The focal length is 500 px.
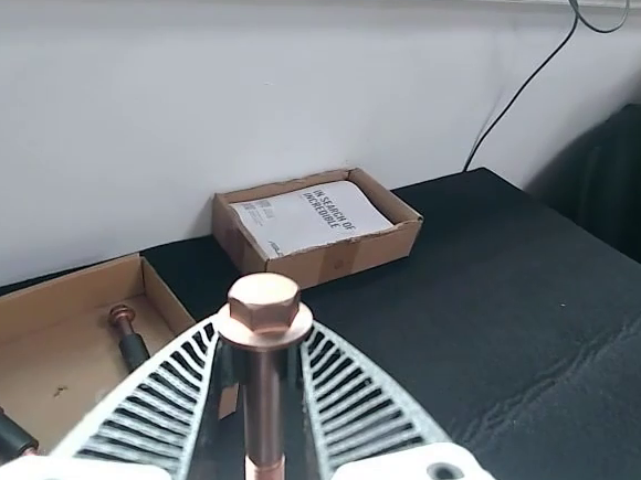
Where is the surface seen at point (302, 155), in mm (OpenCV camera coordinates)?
(-19, -89, 522)

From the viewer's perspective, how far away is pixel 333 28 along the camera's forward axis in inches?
17.99

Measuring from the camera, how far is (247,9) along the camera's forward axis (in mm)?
404

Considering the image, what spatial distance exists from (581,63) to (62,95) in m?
0.669

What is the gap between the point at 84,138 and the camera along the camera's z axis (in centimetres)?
38.8

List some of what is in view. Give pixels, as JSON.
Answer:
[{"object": "upright bolt", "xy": [263, 422]}]

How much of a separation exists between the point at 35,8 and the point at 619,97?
849 mm

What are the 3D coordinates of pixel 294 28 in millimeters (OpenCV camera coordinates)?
(-23, -184, 436)

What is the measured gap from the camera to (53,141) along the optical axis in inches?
14.78

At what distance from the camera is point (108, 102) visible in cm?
38.2

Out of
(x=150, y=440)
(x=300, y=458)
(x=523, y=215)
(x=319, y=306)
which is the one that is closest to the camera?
(x=150, y=440)

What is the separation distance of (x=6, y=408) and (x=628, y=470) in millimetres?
437

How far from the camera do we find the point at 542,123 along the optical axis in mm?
752

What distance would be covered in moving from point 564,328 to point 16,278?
0.495 meters

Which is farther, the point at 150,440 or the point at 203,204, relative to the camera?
the point at 203,204

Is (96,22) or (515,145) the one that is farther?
(515,145)

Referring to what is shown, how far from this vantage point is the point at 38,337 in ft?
1.190

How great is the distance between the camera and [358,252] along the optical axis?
1.549 ft
